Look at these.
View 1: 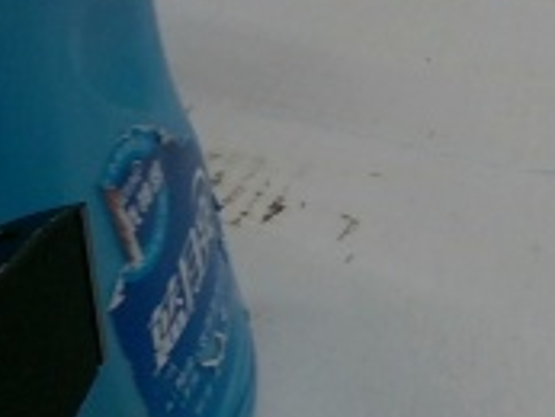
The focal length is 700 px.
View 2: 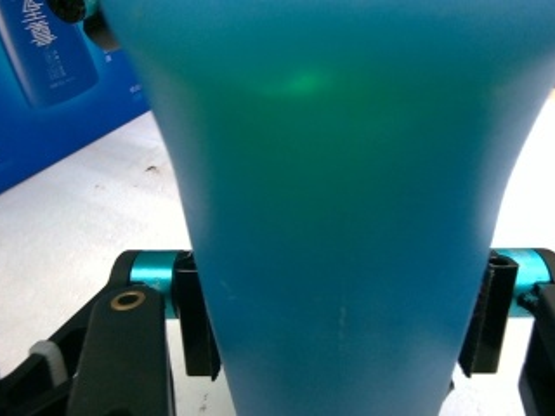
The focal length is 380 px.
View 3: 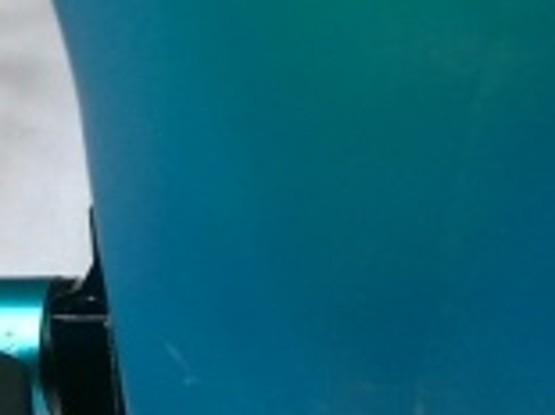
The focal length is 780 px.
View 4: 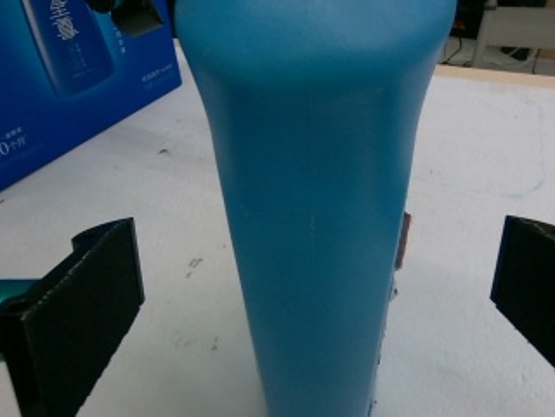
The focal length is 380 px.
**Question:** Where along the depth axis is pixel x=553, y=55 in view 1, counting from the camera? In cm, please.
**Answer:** From the lens, pixel x=553, y=55 in view 1 is about 36.1 cm away.

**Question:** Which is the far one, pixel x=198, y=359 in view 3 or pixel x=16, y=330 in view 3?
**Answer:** Measured from the camera, the farther of pixel x=198, y=359 in view 3 and pixel x=16, y=330 in view 3 is pixel x=16, y=330 in view 3.

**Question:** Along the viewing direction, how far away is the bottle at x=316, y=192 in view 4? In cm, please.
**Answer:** The camera sees the bottle at x=316, y=192 in view 4 at a depth of 6.7 cm.

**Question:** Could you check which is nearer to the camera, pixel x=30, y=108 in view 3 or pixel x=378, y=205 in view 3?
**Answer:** Between pixel x=30, y=108 in view 3 and pixel x=378, y=205 in view 3, the one closer to the camera is pixel x=378, y=205 in view 3.

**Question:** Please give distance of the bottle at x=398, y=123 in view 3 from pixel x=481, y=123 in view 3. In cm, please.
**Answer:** Pixel x=481, y=123 in view 3 lies at a distance from the bottle at x=398, y=123 in view 3 of about 0.5 cm.

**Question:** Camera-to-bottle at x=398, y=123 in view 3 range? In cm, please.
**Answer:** The bottle at x=398, y=123 in view 3 appears at a camera distance of 4.7 cm.

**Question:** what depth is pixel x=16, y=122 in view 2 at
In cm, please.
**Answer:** The camera depth at pixel x=16, y=122 in view 2 is 29.5 cm.

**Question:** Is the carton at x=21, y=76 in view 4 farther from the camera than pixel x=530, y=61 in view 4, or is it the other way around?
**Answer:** Between the carton at x=21, y=76 in view 4 and pixel x=530, y=61 in view 4, the more distant from the lens is pixel x=530, y=61 in view 4.

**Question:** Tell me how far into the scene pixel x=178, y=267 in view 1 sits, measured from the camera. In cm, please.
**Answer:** From the lens, pixel x=178, y=267 in view 1 is about 15.8 cm away.

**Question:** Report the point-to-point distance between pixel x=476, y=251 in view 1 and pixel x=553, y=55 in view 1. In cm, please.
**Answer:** Going straight from pixel x=476, y=251 in view 1 to pixel x=553, y=55 in view 1 covers 16.0 cm.

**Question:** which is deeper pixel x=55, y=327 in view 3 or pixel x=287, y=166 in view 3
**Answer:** Of the pair pixel x=55, y=327 in view 3 and pixel x=287, y=166 in view 3, the one farther out is pixel x=55, y=327 in view 3.

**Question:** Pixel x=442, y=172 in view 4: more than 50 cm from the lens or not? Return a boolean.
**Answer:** false

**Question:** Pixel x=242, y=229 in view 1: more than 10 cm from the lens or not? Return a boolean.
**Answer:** true

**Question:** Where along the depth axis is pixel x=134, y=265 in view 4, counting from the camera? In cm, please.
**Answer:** The distance between the lens and pixel x=134, y=265 in view 4 is 9.3 cm.

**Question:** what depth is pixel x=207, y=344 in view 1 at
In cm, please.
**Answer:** Looking through the camera, pixel x=207, y=344 in view 1 is about 17.5 cm away.

